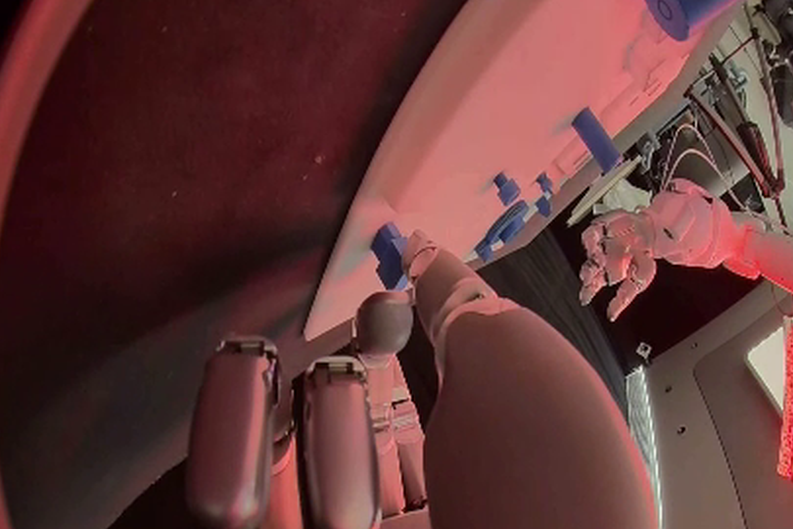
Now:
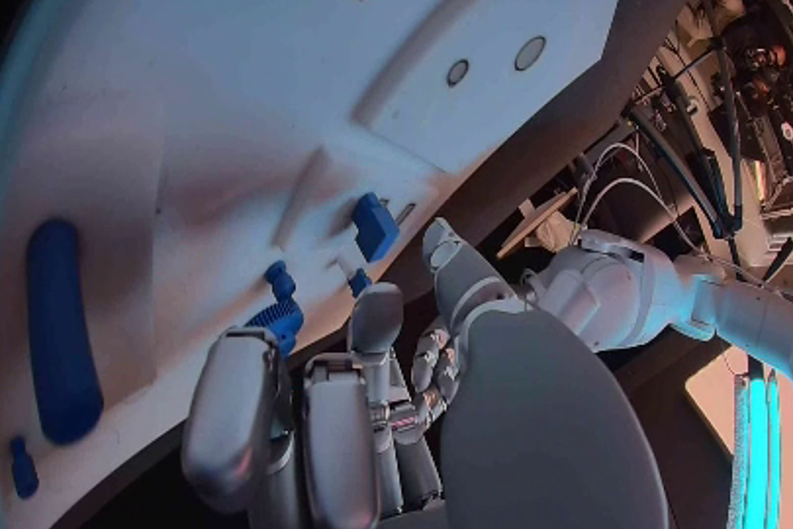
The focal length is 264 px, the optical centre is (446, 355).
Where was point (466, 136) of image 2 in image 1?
[619, 125]
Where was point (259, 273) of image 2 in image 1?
[537, 174]
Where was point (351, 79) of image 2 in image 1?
[608, 101]
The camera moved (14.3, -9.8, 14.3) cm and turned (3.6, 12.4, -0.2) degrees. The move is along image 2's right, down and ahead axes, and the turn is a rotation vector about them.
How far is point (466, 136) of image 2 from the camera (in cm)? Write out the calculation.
In image 1: (619, 125)
Lens distortion: too large to triangulate
Depth ≈ 14.6 cm
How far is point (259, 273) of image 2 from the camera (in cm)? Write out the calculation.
In image 1: (537, 174)
Lens distortion: too large to triangulate
Depth ≈ 12.0 cm
